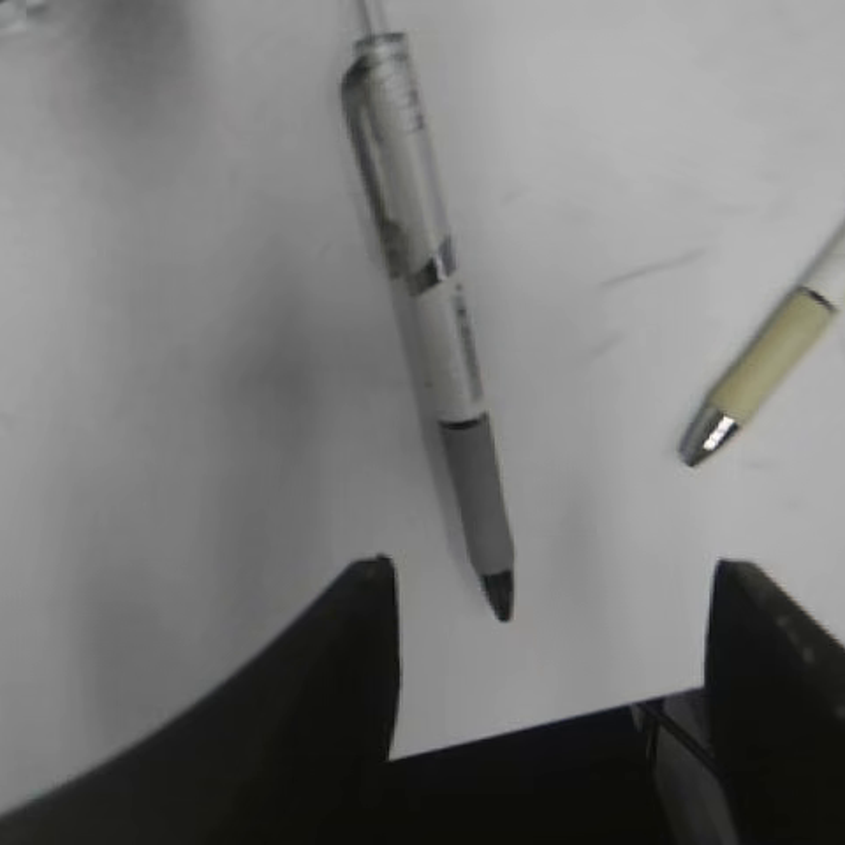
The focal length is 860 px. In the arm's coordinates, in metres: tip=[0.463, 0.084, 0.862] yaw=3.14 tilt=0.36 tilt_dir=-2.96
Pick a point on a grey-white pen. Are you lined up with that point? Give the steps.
Grey-white pen: pixel (430, 317)
Where the gripper would land: (411, 426)
Gap right in the image ≈ 0.005 m
Gap up in the image ≈ 0.025 m
Image right, in the arm's axes = (cos(yaw), sin(yaw)) = (cos(3.14), sin(3.14)) = (-1.000, 0.002)
Image up, in the arm's axes = (-sin(yaw), cos(yaw)) = (-0.002, -1.000)
Move = gap right * image right + gap up * image up = 0.005 * (-1.000, 0.002) + 0.025 * (-0.002, -1.000) = (-0.005, -0.025) m
Goal = tip + move = (0.463, 0.084) + (-0.005, -0.025) = (0.458, 0.059) m
Distance to move = sqrt((-0.005)^2 + (-0.025)^2) = 0.025 m
Lined up (within 0.02 m)? 0.025 >= 0.02, so no
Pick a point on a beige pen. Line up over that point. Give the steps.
Beige pen: pixel (842, 256)
Where the gripper would land: (411, 426)
Gap right in the image ≈ 0.119 m
Gap up in the image ≈ 0.033 m
Image right, in the arm's axes = (cos(yaw), sin(yaw)) = (cos(3.14), sin(3.14)) = (-1.000, 0.002)
Image up, in the arm's axes = (-sin(yaw), cos(yaw)) = (-0.002, -1.000)
Move = gap right * image right + gap up * image up = 0.119 * (-1.000, 0.002) + 0.033 * (-0.002, -1.000) = (-0.119, -0.033) m
Goal = tip + move = (0.463, 0.084) + (-0.119, -0.033) = (0.344, 0.051) m
Distance to move = sqrt((-0.119)^2 + (-0.033)^2) = 0.123 m
Lined up before moving (within 0.02 m)? 0.123 >= 0.02, so no
